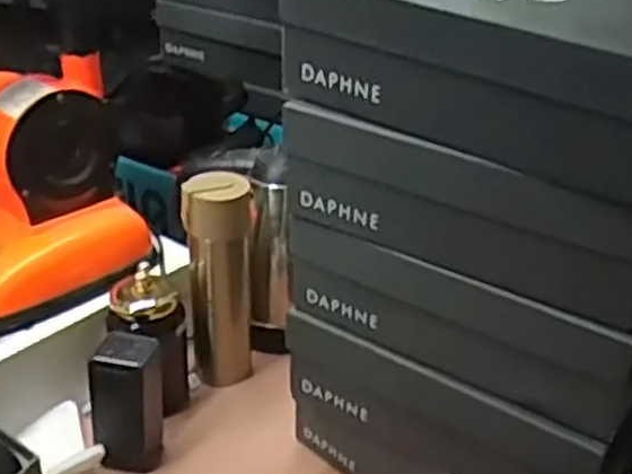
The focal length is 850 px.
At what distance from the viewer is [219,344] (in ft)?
3.093

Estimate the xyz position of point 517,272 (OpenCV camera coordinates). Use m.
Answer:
(0.144, 0.025, 0.601)

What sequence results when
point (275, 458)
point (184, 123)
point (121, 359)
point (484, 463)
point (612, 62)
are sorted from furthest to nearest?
1. point (184, 123)
2. point (275, 458)
3. point (121, 359)
4. point (484, 463)
5. point (612, 62)

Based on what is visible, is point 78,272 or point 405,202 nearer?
point 405,202

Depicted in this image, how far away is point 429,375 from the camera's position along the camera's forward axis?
0.692 m

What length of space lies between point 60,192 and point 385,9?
0.449 m

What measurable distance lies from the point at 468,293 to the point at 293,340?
7.76 inches

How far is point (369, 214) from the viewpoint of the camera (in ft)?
2.153

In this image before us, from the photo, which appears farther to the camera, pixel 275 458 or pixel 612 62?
pixel 275 458

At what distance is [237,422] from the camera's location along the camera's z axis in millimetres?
923

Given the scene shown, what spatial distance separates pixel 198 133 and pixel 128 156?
0.098 meters

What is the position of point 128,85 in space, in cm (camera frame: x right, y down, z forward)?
(-24.6, -20.0, 115.4)

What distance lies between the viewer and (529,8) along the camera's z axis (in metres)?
0.573

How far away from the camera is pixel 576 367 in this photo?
600 millimetres

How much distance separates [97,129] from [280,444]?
1.234 feet

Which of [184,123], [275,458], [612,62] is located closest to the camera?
[612,62]

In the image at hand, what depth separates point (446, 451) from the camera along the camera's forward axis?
71.2 centimetres

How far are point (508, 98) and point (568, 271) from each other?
4.97 inches

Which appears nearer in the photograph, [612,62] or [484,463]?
[612,62]

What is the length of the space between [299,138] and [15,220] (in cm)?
37.4

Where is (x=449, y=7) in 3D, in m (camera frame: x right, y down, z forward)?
(0.089, -0.153, 0.566)

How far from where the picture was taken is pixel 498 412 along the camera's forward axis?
2.167 ft

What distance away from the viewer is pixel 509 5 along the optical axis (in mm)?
575
